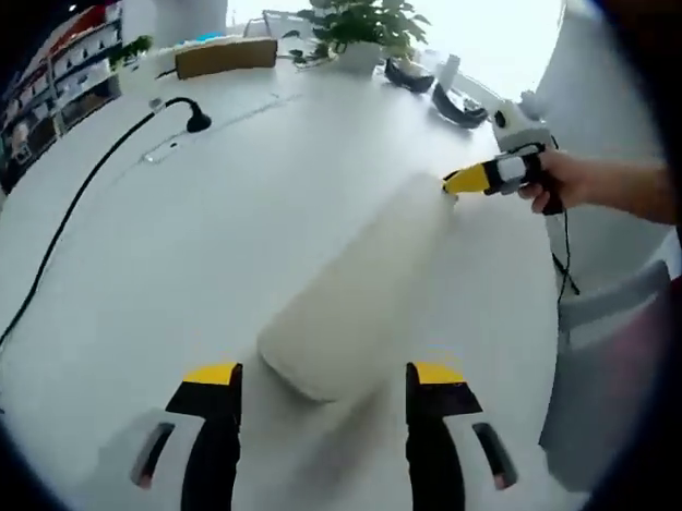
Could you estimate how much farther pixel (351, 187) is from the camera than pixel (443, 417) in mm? That's about 166 mm.
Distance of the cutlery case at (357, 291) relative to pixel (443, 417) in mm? The distance is about 99 mm.
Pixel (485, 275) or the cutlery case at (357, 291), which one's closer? It looks like the cutlery case at (357, 291) is nearer.
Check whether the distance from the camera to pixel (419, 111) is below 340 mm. No
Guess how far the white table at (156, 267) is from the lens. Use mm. About 136 mm.
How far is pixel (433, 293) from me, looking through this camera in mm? Somewhere near 184 mm.
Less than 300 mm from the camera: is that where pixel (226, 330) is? Yes
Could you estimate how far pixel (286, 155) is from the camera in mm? 239 mm or so.
